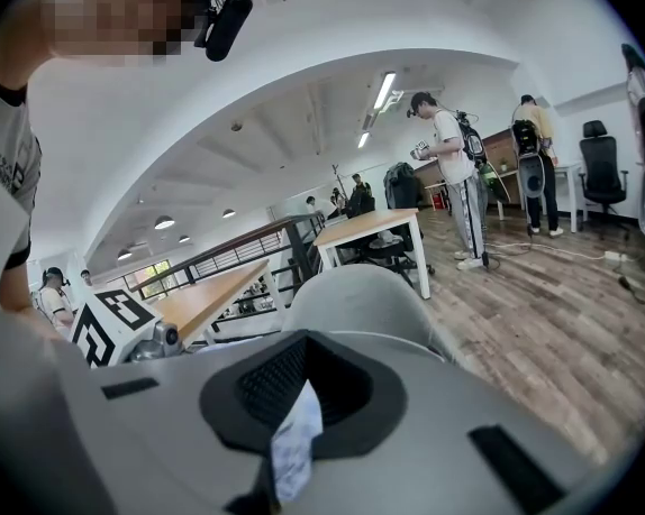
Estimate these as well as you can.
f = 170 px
Question: Give me the range from the camera to pixel (x=217, y=236). Roughly is fine.
Answer: around 5.6 m

Question: Not the pixel distance, the real one: how far is pixel (x=379, y=304) from pixel (x=468, y=281)? Roughly is fine.
Answer: around 1.4 m

Question: How far is pixel (x=468, y=281) from me, looking through this camera? Roughly is fine.
Answer: around 1.2 m

Question: Could you check if pixel (x=283, y=226) is closer to the camera than 3 m? Return a boolean.
Answer: true

Question: Compute the depth of pixel (x=223, y=135) in camera coordinates. Roughly is fine.
Answer: around 2.7 m

Question: Is it pixel (x=209, y=213) or pixel (x=379, y=304) that's closer to the camera?
Answer: pixel (x=379, y=304)

